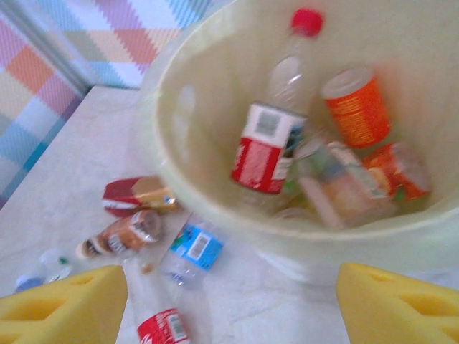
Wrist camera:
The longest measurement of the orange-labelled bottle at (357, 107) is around 9 cm.
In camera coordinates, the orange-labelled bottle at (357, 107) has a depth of 31 cm.
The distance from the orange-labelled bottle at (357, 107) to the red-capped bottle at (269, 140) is 11 cm.
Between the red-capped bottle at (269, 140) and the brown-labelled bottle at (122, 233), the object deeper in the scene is the brown-labelled bottle.
